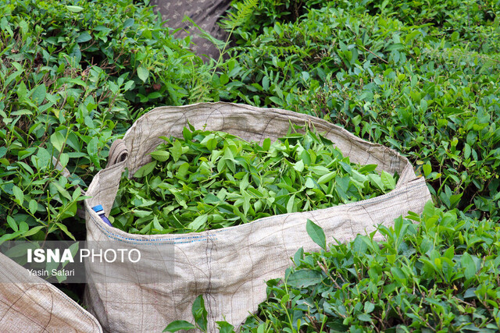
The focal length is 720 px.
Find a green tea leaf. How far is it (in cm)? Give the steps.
Pixel: (304, 278)
Edge pixels: (286, 281), (322, 277)
Apparent size = sqrt((322 - 286)^2 + (281 - 277)^2) = 36 px
Real size: about 6.4 cm
Depth = focal length * real size / apparent size = 720 * 6.4 / 36 = 128.0 cm
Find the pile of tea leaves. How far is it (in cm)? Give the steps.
Pixel: (238, 182)
Edge pixels: (116, 196), (391, 175)
Apparent size = sqrt((391 - 116)^2 + (196 - 175)^2) = 276 px
Real size: about 61.1 cm
Depth = focal length * real size / apparent size = 720 * 61.1 / 276 = 159.4 cm
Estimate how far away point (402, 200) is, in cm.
151.3
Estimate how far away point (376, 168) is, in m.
1.697
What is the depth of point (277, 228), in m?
1.419
